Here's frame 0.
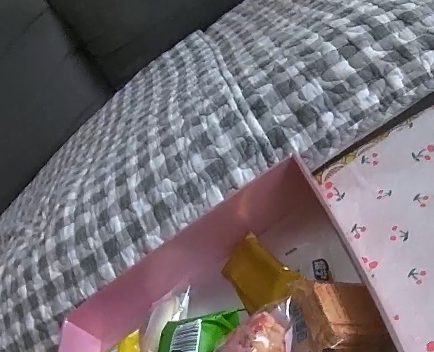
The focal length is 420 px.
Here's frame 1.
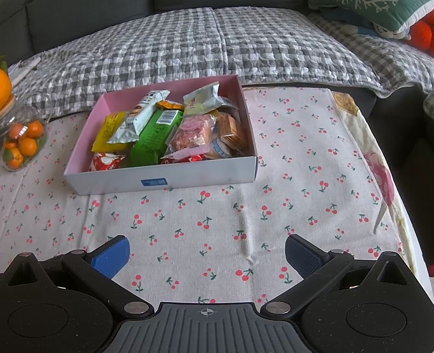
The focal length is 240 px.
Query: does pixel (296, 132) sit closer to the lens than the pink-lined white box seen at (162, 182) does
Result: No.
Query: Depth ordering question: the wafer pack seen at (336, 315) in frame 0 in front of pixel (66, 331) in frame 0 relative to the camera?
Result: Yes.
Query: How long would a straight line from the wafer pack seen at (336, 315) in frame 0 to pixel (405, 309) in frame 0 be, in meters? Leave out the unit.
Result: 0.052
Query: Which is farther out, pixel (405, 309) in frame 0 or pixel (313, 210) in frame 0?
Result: pixel (313, 210) in frame 0
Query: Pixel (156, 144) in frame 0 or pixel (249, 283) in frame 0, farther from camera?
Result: pixel (156, 144) in frame 0
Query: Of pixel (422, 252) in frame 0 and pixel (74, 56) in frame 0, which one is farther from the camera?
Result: pixel (74, 56) in frame 0
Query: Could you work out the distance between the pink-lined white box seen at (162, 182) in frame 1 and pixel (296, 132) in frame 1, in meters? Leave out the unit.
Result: 0.211
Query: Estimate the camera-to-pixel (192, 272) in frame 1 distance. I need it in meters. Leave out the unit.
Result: 0.235
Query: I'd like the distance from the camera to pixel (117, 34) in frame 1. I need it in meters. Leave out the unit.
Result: 0.615
